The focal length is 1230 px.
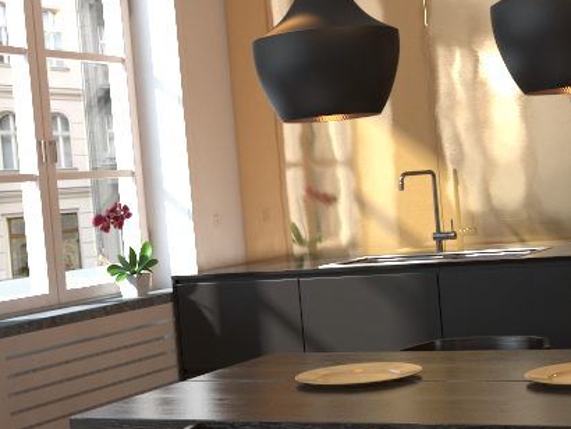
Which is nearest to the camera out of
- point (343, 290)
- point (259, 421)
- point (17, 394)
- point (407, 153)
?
point (259, 421)

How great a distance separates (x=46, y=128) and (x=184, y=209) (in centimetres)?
82

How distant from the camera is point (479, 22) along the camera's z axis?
5500 mm

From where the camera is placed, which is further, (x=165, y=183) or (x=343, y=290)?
(x=165, y=183)

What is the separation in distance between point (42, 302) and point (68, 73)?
155ft

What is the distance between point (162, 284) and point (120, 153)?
22397mm

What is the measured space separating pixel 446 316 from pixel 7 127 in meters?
46.2

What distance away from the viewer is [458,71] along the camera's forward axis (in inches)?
219

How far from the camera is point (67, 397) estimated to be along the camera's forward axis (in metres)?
4.91

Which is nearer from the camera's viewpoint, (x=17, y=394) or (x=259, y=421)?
(x=259, y=421)

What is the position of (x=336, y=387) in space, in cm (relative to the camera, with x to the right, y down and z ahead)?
(14, 47, 333)

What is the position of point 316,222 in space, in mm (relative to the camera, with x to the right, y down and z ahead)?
(151, 37, 5947)

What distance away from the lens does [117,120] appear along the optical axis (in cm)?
2802

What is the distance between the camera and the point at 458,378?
3.32m

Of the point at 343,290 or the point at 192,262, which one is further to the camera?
the point at 192,262

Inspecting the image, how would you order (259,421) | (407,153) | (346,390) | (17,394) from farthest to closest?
1. (407,153)
2. (17,394)
3. (346,390)
4. (259,421)

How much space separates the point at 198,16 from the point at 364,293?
5.57 ft

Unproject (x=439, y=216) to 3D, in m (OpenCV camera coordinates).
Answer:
(0.70, 0.01, 5.64)

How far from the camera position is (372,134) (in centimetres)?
578

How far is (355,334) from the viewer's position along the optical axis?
5100 millimetres

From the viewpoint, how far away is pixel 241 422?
9.72 ft

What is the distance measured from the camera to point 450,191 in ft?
18.4

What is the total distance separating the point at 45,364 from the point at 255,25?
2134 mm
